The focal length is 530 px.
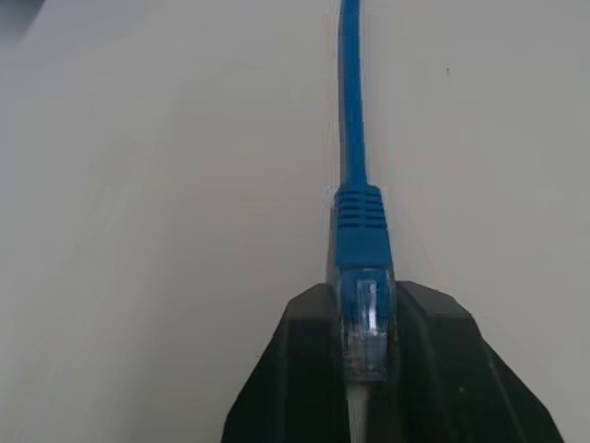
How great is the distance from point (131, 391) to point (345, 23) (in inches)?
4.45

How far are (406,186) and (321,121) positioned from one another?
3.0 cm

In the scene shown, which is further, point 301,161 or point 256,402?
point 301,161

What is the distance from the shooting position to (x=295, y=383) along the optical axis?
0.215 ft

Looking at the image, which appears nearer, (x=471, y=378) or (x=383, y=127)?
(x=471, y=378)

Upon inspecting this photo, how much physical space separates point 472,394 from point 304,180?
71mm

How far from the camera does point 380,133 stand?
128 millimetres

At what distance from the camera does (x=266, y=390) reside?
0.066m

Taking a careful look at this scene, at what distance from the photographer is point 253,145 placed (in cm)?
13.3

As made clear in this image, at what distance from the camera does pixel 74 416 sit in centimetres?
9.8

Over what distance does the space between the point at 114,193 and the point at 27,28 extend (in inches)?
3.16

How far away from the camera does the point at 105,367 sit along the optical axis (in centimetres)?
10.3

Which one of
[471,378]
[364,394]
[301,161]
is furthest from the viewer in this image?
[301,161]

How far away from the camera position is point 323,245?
11.2 cm

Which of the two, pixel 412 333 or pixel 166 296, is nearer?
pixel 412 333

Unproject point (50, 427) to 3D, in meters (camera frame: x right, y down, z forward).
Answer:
(-0.045, 0.038, 0.097)

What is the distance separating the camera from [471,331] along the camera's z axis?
0.235 ft

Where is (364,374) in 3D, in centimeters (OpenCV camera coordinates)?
(1.2, 2.6, 8.7)

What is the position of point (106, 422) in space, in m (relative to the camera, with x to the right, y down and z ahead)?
(-0.035, 0.037, 0.096)

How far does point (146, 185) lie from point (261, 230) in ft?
0.107

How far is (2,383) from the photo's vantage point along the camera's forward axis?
0.103 meters

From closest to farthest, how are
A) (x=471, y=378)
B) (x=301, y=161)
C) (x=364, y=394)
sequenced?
(x=471, y=378), (x=364, y=394), (x=301, y=161)
